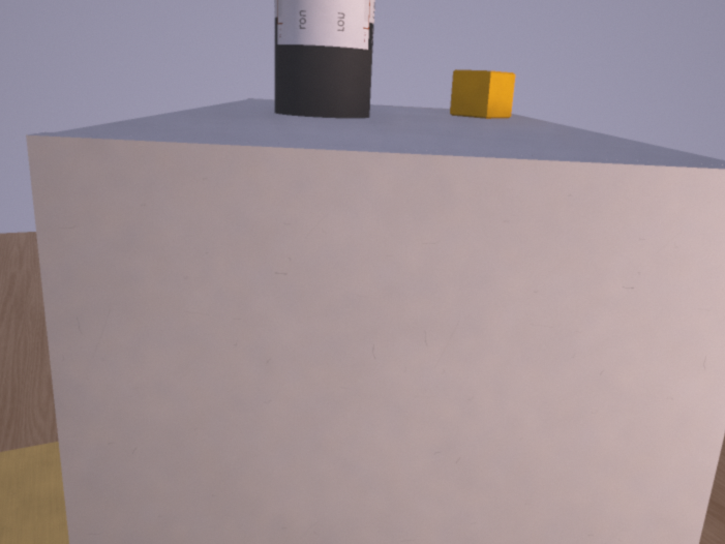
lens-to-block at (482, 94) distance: 45.6 cm
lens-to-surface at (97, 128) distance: 23.8 cm
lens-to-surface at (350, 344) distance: 22.2 cm
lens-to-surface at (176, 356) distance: 22.3 cm
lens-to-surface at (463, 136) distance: 29.2 cm
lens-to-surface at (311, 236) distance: 21.1 cm
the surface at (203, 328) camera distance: 22.0 cm
